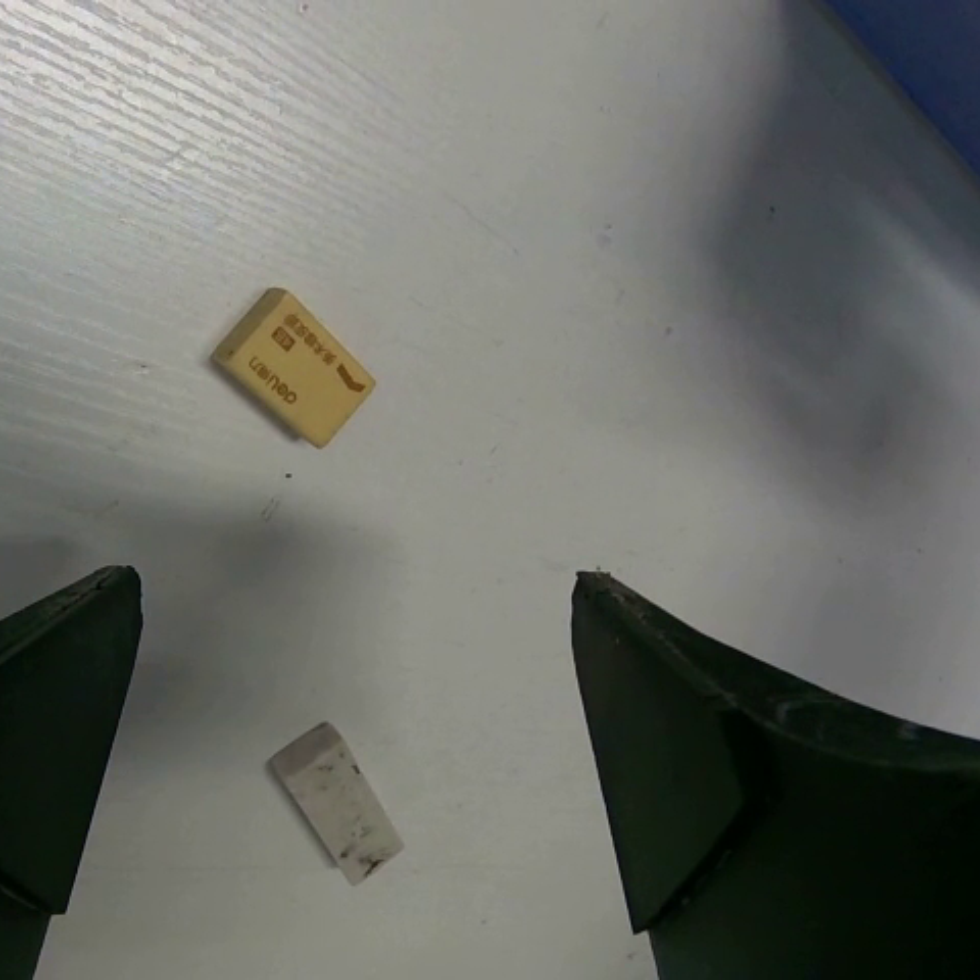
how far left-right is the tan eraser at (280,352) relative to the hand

0.018 m to the left

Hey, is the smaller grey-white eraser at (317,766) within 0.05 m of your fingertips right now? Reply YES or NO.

NO

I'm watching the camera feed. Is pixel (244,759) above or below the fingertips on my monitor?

below

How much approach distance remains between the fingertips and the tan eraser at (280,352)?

~0.059 m

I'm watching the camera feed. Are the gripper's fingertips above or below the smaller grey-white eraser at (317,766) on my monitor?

above

